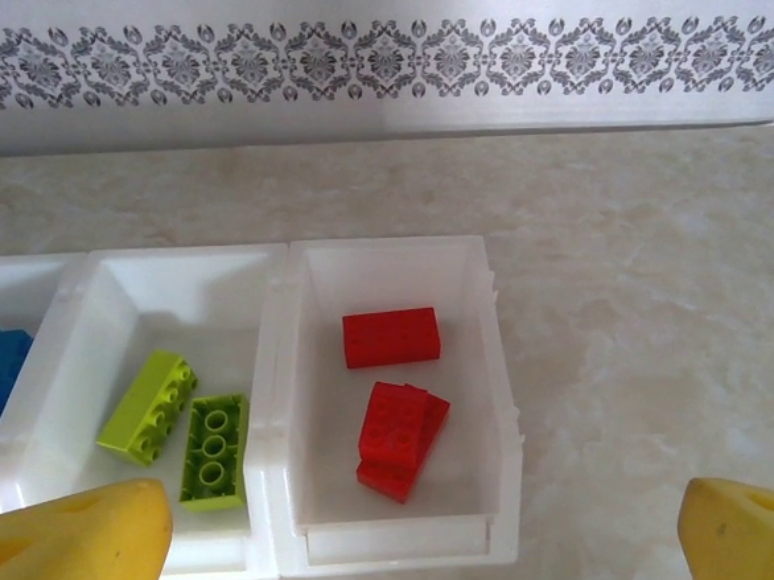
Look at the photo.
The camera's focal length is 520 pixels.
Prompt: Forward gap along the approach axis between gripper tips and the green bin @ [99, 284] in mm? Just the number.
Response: 213

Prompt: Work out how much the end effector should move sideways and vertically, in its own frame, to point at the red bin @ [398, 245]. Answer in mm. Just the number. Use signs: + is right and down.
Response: -15, 31

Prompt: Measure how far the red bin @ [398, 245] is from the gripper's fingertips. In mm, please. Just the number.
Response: 240

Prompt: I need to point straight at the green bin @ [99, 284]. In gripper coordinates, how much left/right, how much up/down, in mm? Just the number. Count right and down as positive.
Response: -191, 47

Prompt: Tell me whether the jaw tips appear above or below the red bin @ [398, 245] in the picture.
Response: below

